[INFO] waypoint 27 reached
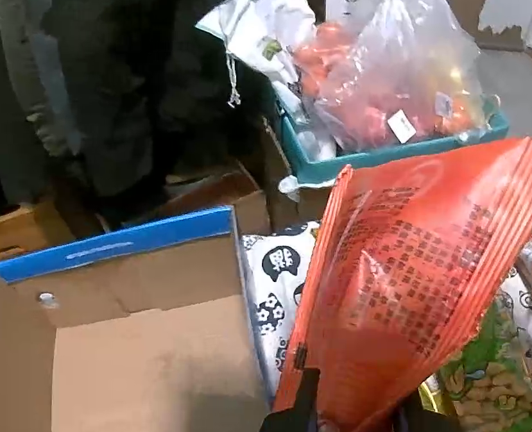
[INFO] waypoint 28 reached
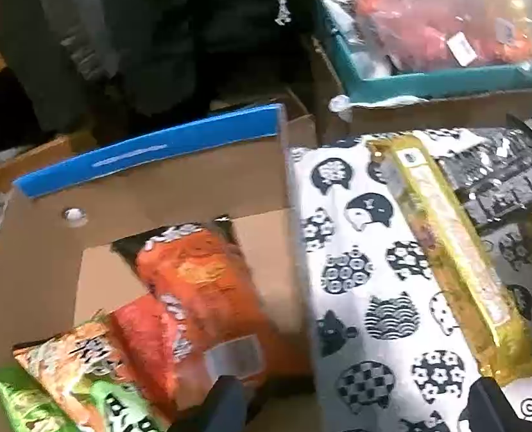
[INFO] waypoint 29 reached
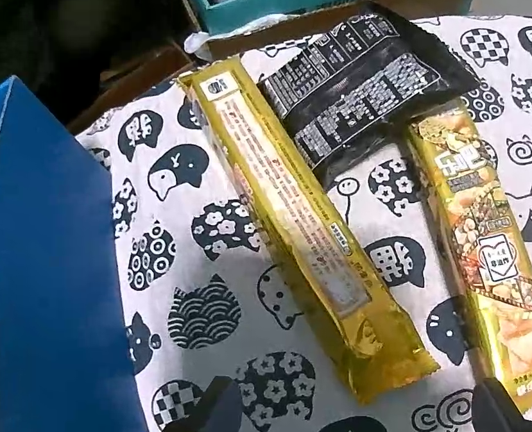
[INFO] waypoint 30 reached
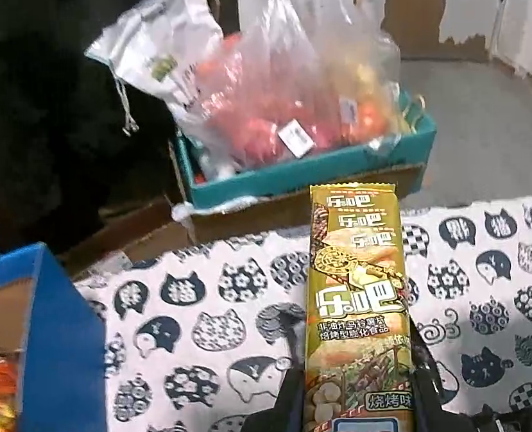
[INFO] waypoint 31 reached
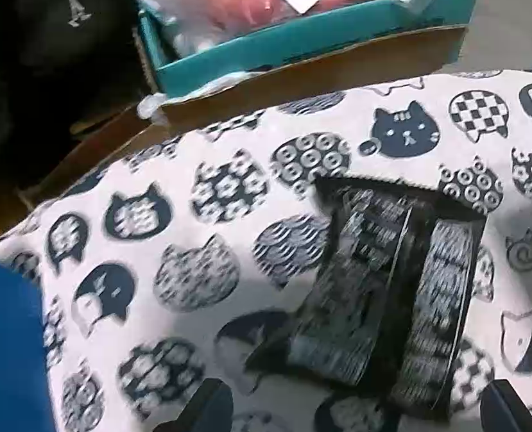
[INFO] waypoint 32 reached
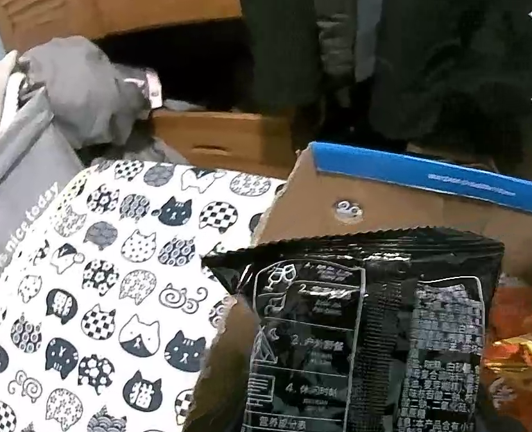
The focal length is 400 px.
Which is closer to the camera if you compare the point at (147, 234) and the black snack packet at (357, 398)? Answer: the black snack packet at (357, 398)
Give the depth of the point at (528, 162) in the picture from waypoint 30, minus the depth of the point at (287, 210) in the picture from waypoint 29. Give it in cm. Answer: 84.1 cm
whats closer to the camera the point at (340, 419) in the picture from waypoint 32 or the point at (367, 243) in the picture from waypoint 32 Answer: the point at (340, 419) in the picture from waypoint 32
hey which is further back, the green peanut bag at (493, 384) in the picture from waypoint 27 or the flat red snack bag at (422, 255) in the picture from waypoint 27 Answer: the green peanut bag
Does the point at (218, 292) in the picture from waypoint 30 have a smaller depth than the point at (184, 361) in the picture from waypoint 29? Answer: nope
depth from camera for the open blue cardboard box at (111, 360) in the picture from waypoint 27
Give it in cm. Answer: about 33.0 cm
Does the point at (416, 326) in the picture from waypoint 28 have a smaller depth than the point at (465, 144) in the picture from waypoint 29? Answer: nope
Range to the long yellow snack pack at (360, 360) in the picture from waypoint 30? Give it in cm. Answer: about 11.0 cm
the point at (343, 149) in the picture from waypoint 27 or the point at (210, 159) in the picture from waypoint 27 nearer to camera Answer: the point at (343, 149) in the picture from waypoint 27
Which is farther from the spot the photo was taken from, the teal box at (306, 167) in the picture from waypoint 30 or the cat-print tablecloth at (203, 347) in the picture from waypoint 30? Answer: the teal box
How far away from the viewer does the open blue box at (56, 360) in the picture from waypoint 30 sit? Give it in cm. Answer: about 21.4 cm
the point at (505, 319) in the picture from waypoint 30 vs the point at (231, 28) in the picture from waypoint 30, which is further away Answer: the point at (231, 28) in the picture from waypoint 30
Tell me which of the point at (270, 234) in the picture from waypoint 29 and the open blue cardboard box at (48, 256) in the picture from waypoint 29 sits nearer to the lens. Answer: the open blue cardboard box at (48, 256) in the picture from waypoint 29
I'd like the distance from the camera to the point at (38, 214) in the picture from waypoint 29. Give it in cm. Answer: about 16.2 cm
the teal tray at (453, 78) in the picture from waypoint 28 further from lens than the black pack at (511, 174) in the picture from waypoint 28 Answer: yep
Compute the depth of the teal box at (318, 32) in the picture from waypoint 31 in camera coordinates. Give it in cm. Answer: about 33.1 cm
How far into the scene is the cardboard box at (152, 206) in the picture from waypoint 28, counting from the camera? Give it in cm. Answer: about 31.7 cm
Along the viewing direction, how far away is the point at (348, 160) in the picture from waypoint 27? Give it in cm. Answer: about 49.9 cm
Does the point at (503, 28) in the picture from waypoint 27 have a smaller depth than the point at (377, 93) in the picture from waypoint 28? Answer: nope
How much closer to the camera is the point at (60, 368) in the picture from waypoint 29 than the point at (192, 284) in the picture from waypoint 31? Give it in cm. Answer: 5.0 cm
